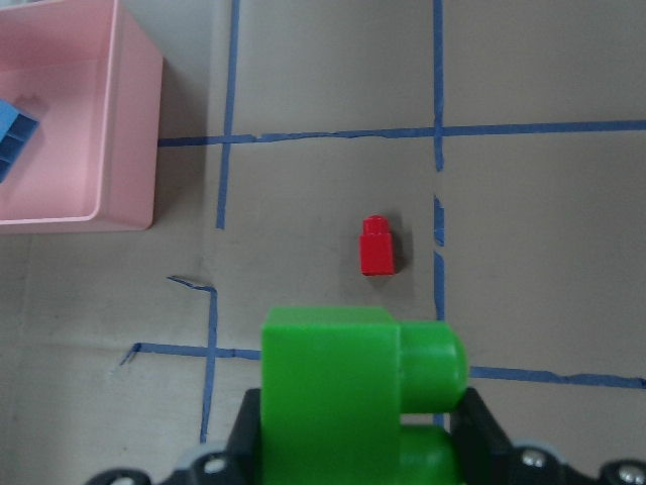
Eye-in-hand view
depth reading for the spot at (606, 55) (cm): 46.1
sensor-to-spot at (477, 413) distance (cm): 13.3
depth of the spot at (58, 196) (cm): 57.8
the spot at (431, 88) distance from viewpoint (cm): 49.5
